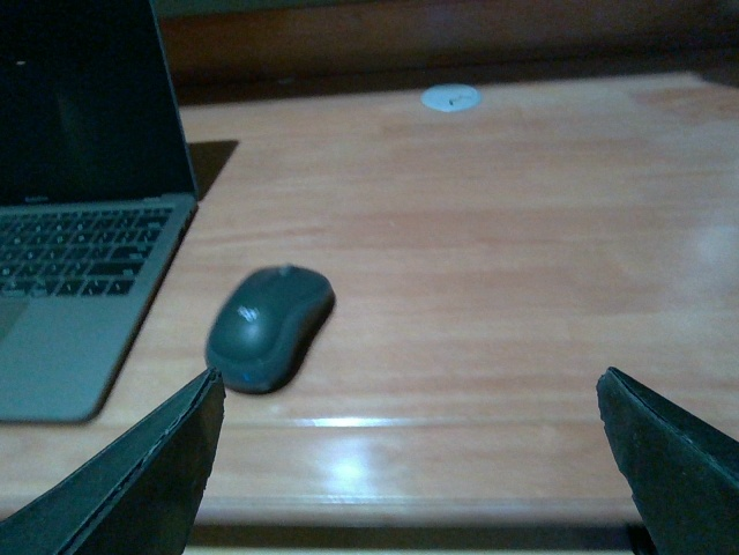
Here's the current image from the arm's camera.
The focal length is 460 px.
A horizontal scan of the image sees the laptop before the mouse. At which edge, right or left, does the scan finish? Right.
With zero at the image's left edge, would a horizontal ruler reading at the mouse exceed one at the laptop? Yes.
